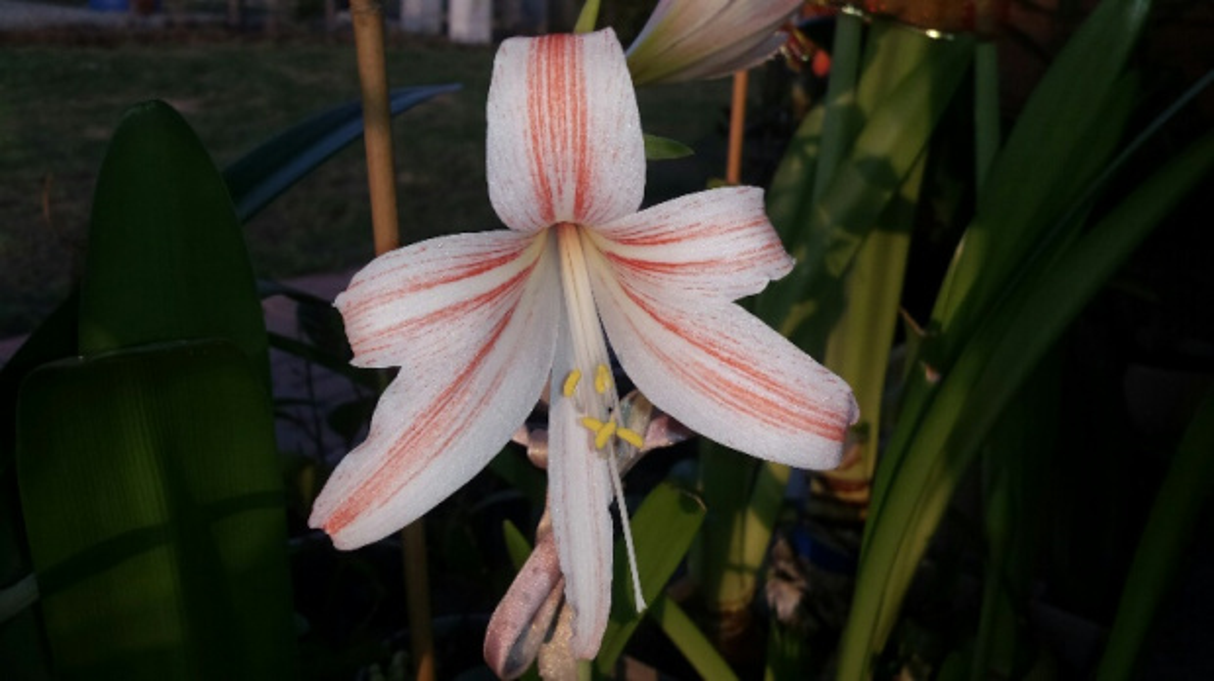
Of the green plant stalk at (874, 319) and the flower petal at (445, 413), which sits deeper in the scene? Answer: The green plant stalk.
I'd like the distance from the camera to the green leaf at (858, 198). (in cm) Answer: ~56.2 cm.
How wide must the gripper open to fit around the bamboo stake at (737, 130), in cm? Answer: ~0.6 cm.
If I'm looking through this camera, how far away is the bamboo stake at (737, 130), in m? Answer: ~0.641 m.
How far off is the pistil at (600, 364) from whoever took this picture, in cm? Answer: ~44.1 cm.
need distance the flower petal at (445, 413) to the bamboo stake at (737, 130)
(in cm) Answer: ~26.7 cm.
